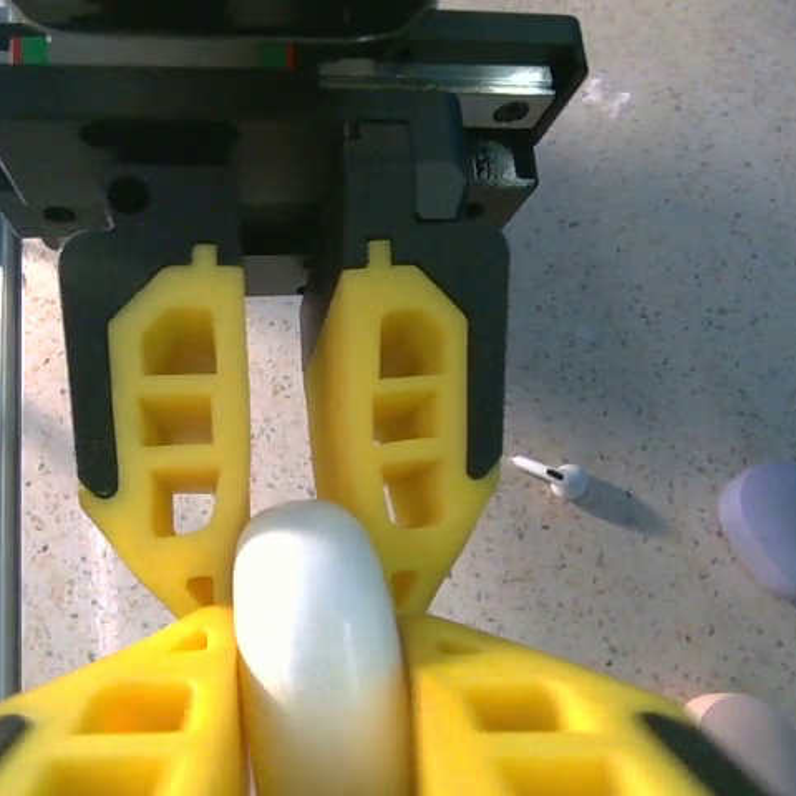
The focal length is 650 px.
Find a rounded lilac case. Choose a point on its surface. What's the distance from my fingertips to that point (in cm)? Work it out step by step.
Where the fingertips would meet: at (328, 645), depth: about 9.3 cm
Rounded lilac case: at (790, 528), depth: about 25.7 cm
Ahead = object depth - fingertip depth = 25.7 - 9.3 = 16.4 cm
Right of the fingertips: about 18.7 cm
Down from the fingertips: about 1.5 cm
Distance = sqrt(ahead^2 + right^2 + down^2) = sqrt(16.4^2 + 18.7^2 + 1.5^2) = 24.9 cm
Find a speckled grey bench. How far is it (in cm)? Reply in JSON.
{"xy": [649, 249], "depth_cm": 33.6}
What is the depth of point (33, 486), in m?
0.305
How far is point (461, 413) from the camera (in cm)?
10.0
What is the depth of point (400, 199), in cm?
9.5
